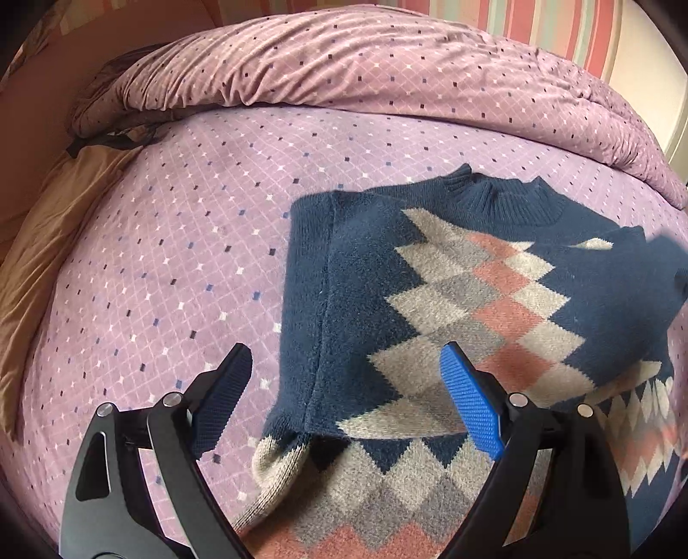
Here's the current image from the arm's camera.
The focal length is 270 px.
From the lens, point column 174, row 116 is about 0.477 metres away.
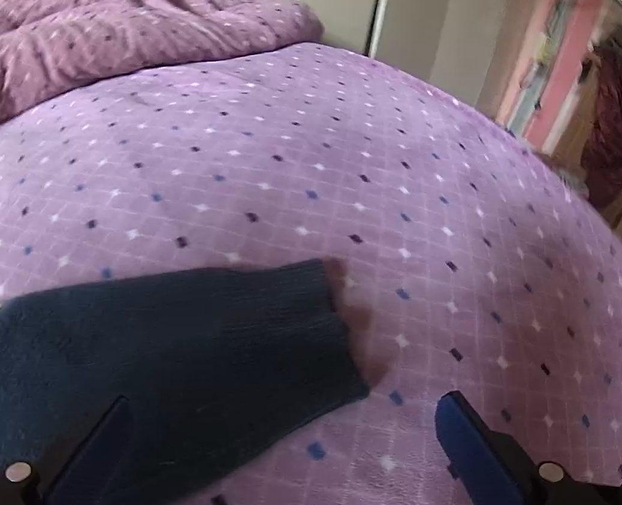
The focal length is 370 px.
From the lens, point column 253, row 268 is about 0.222 metres away.
